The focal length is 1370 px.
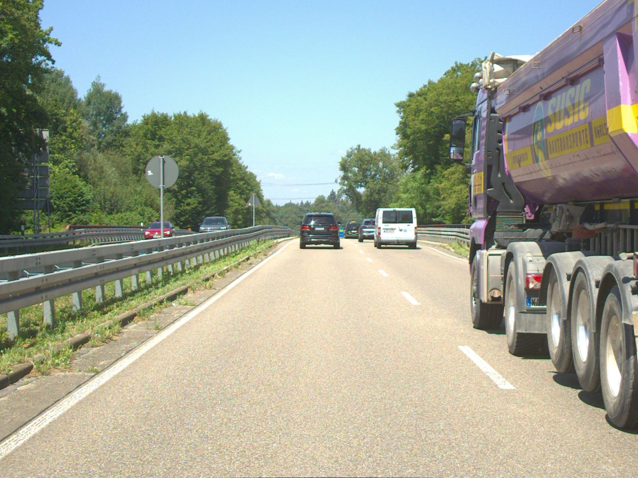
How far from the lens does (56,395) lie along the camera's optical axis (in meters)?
11.6

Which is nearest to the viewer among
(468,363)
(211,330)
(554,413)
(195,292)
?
(554,413)

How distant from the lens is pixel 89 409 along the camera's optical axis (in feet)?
35.3

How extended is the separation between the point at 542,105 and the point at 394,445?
210 inches

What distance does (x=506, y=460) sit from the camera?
28.5 ft

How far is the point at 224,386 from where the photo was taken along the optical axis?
40.5ft

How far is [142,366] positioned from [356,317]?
296 inches

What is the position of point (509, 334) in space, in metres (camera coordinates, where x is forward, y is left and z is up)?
(17.43, -2.42, -1.21)

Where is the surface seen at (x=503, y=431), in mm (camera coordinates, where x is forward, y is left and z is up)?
(9850, -1332, -1377)

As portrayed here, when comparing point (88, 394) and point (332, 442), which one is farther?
point (88, 394)

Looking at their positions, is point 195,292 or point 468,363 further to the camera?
point 195,292

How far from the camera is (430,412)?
1075 centimetres

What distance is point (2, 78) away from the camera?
187 feet

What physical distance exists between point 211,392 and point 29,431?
7.80 feet

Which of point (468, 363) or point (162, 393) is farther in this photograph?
point (468, 363)

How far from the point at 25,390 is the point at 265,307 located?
11420 mm

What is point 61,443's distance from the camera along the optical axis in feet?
29.8

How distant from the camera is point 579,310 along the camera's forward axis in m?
11.7

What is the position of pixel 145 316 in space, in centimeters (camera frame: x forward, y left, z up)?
(1939, 246, -109)

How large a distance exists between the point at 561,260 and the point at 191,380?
389 centimetres

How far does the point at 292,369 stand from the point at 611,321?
13.7 feet

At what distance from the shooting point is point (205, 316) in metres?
20.9

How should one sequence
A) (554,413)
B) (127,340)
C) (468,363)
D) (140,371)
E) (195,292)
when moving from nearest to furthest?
(554,413) < (140,371) < (468,363) < (127,340) < (195,292)
